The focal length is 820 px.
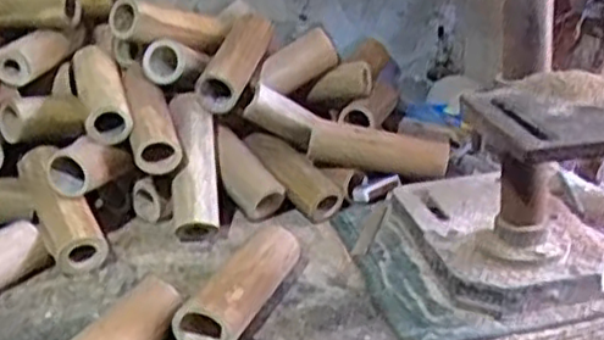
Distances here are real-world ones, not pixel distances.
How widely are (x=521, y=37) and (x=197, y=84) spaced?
0.427 m

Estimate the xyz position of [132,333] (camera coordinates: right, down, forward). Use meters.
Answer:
(-0.153, 0.149, 0.760)

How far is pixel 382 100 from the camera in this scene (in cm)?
113.8

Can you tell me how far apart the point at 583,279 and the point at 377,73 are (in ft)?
2.322

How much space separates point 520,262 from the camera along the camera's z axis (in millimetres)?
809

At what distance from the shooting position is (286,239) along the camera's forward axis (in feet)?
2.940

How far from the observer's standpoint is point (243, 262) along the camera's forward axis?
84.1cm

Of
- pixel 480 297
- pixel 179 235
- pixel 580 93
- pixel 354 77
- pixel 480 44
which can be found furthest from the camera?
pixel 480 44

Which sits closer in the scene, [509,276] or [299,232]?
[509,276]

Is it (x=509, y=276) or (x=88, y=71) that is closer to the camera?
(x=509, y=276)

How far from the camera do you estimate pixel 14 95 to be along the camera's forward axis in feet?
3.329

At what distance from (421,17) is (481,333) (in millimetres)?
705

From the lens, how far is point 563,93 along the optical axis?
0.700 meters

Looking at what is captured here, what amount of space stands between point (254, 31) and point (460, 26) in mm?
387

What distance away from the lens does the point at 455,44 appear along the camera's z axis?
4.487ft

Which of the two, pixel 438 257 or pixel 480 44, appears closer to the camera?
pixel 438 257

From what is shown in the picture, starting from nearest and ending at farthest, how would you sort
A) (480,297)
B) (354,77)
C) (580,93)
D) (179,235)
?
1. (580,93)
2. (480,297)
3. (179,235)
4. (354,77)

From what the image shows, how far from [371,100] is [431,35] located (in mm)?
292

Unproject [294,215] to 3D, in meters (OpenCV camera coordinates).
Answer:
(-0.009, 0.057, 1.038)

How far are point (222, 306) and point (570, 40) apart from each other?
23.55 inches

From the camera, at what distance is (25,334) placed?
2.760 ft

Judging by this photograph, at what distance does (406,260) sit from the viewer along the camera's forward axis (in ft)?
3.013

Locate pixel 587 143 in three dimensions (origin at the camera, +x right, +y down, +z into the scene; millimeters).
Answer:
(212, -20, 600)
